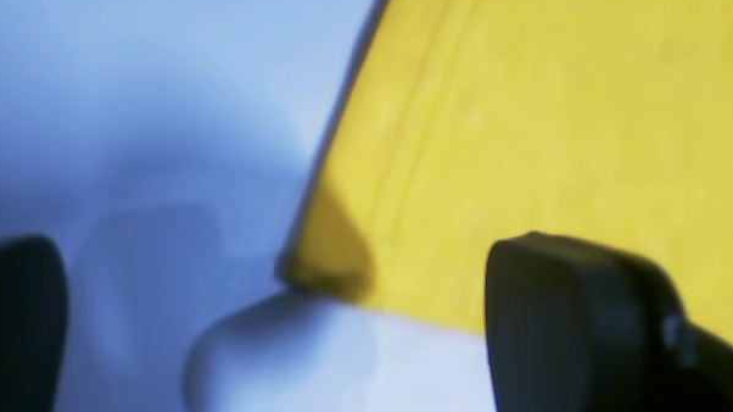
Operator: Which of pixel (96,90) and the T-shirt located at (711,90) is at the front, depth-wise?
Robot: Pixel (96,90) is in front.
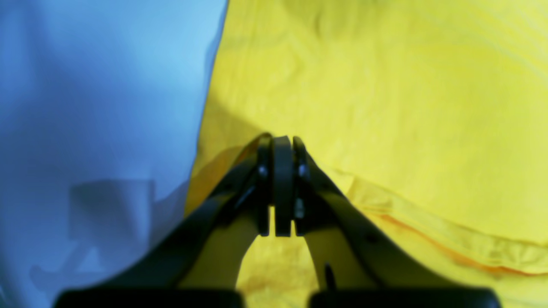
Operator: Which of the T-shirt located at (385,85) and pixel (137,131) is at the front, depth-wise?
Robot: Pixel (137,131) is in front.
